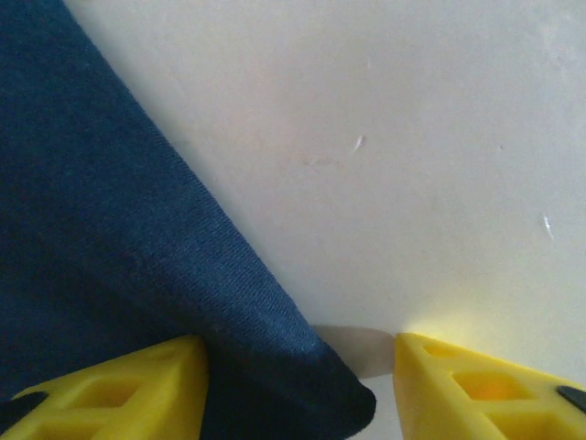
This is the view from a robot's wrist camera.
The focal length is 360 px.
[request] distance from camera to the navy t-shirt seen at (110,229)? Reply in plain English.
[reply] Along the camera's viewing axis, the navy t-shirt seen at (110,229) is 7.5 cm out.
[request] What distance is point (168,115) from the camera at? Reply in plain English.
[reply] Point (168,115) lies at roughly 7.6 cm from the camera.
[request] If you measured straight from the navy t-shirt seen at (110,229) to point (341,237) with a ruler, what would you get? Reply in plain English.
[reply] The straight-line distance between the navy t-shirt seen at (110,229) and point (341,237) is 5.0 cm.
[request] In this picture, how far from the camera is point (557,183)? Reply in plain English.
[reply] Along the camera's viewing axis, point (557,183) is 7.2 cm out.
[request] How far from the camera would you say point (341,237) is? Reply in plain English.
[reply] The scene depth at point (341,237) is 8.1 cm.
[request] Depth estimate for point (274,171), please. Reply in plain English.
[reply] The range from the camera to point (274,171) is 7.8 cm.
[request] camera to point (309,109) distance pls
Reply in plain English.
[reply] In this image, the depth of point (309,109) is roughly 7.3 cm.
[request] I want to know how far point (274,171) is from point (153,113). Reply in plain English.
[reply] In the real scene, point (274,171) and point (153,113) are separated by 2.8 cm, point to point.
